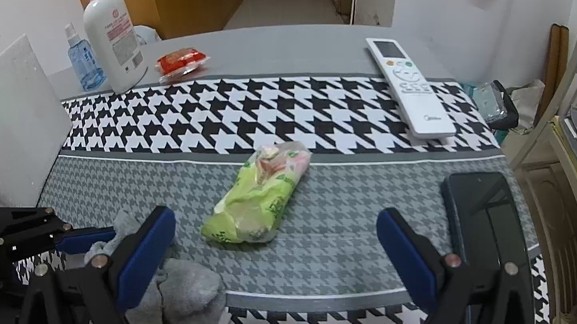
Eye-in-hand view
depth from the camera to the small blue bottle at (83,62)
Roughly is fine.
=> 302mm.
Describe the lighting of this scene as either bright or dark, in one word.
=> Bright
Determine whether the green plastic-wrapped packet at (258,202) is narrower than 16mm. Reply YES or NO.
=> NO.
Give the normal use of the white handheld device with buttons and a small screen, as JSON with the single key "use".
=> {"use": "controlling an appliance remotely, such as an air conditioner"}
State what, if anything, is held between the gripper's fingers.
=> Nothing, the gripper is open
